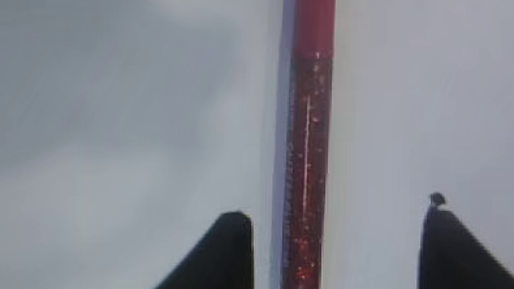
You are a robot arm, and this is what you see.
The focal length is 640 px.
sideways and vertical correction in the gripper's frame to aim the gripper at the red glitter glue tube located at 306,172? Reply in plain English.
Aligning the claw with the red glitter glue tube located at 306,172 in the gripper's frame takes 1.0 cm left and 3.0 cm down.
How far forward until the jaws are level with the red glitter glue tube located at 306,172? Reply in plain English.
The fingertips would draw even with the red glitter glue tube located at 306,172 after a forward move of 9.0 cm.
